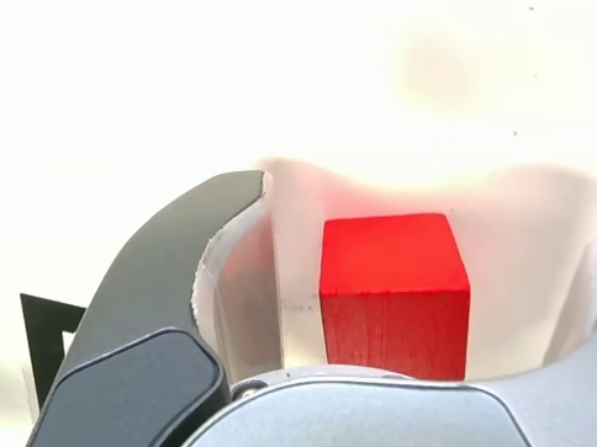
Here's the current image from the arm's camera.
The estimated depth of the spot at pixel [568, 121] from the camera is 144 millimeters.
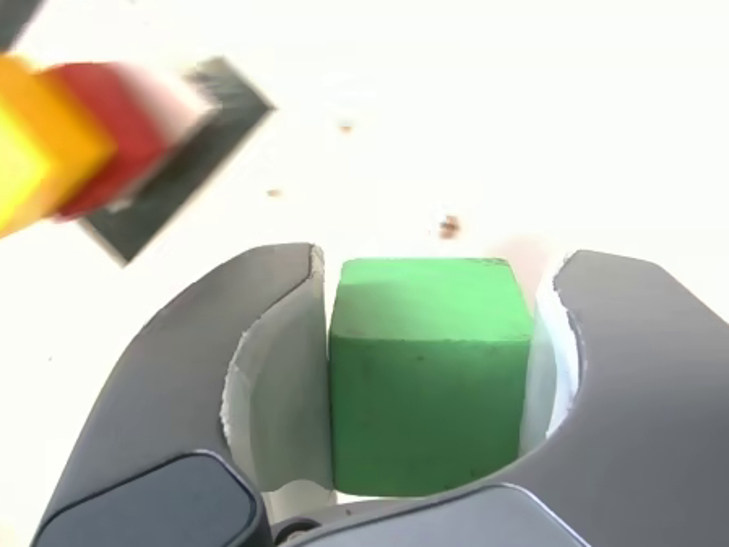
The estimated depth of the spot at pixel [606, 231] from the camera is 249 millimeters.
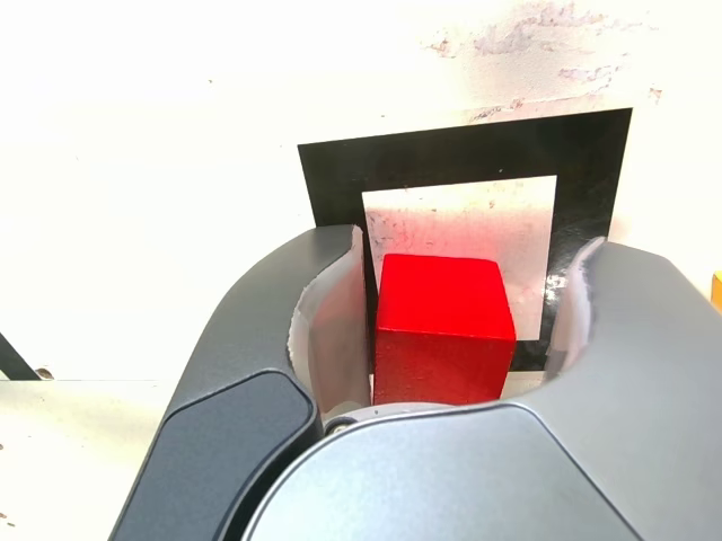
The estimated depth of the spot at pixel [56, 443] from the camera is 269 millimeters.
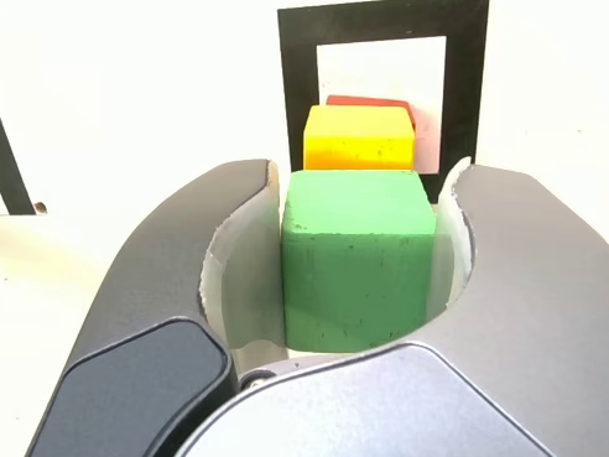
The estimated depth of the spot at pixel [561, 94] from the camera is 237 millimeters.
